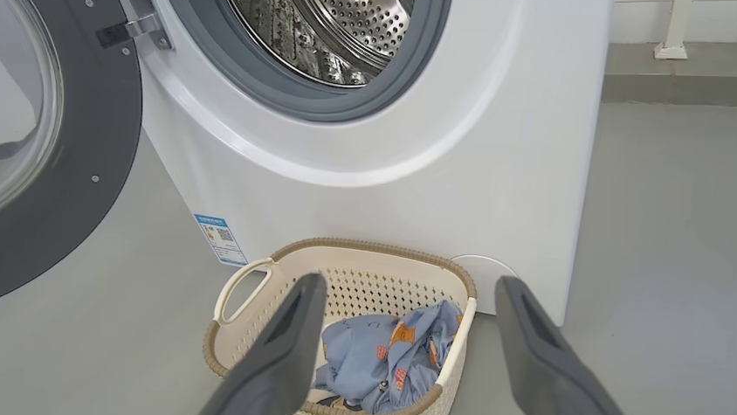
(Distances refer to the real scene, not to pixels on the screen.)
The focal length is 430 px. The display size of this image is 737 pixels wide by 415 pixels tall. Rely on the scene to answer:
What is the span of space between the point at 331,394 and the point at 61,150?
0.381 meters

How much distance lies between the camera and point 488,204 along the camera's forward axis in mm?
450

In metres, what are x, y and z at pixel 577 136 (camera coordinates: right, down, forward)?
(0.181, -0.062, 0.363)

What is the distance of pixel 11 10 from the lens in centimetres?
40.3

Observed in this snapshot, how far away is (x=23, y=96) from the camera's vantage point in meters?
0.426

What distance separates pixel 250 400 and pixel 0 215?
499mm

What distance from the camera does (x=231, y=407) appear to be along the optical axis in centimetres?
6.5

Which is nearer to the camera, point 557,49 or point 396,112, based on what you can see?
point 557,49

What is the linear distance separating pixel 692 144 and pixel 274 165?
805 millimetres

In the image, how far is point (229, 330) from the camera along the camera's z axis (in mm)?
508

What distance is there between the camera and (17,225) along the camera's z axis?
17.47 inches

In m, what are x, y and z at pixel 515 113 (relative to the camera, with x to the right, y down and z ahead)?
(0.130, -0.084, 0.376)

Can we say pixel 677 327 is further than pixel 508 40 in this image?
Yes

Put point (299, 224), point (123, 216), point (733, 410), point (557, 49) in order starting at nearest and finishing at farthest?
point (557, 49)
point (733, 410)
point (299, 224)
point (123, 216)

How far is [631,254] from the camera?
0.613 m

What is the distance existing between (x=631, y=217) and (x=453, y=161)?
426mm

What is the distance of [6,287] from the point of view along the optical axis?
461 millimetres
